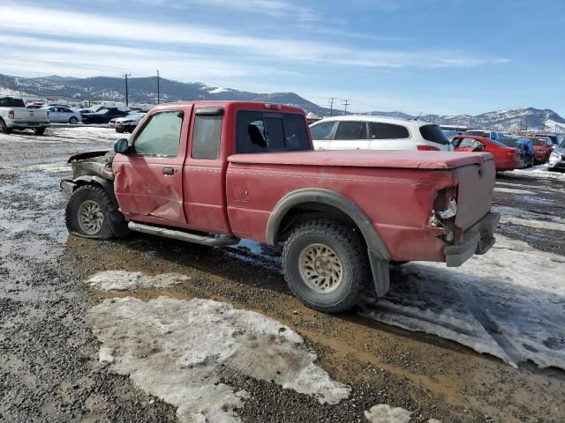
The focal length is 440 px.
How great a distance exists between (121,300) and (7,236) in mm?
3058

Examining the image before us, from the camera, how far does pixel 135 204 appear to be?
18.0 feet

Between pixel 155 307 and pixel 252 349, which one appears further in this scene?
pixel 155 307

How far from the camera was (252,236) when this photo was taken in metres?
4.56

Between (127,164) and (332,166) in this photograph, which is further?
(127,164)

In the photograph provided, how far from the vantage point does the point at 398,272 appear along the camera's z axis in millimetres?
5191

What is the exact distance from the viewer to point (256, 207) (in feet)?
14.4

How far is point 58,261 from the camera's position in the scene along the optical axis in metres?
5.27

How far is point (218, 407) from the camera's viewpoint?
9.00 ft

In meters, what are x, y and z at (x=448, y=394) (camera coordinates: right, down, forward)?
(1.12, 1.23, 2.98)

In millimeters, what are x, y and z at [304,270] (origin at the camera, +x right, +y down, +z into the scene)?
(208, 573, 4246)

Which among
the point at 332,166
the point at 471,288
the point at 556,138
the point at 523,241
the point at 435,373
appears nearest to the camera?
the point at 435,373

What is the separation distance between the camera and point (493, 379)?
3166 mm

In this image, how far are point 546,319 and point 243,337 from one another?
9.19 ft

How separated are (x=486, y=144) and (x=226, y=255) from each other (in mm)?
13735

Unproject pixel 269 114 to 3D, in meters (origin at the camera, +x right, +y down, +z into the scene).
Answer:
(-0.15, -1.16, 5.24)

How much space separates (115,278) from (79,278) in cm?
38

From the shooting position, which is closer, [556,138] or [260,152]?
[260,152]

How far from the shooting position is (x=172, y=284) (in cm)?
471

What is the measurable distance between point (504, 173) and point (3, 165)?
59.7ft

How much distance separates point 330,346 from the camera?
355 centimetres

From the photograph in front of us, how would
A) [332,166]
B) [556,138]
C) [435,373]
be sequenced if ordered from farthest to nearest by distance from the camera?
[556,138] > [332,166] > [435,373]

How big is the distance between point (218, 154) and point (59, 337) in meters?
2.26
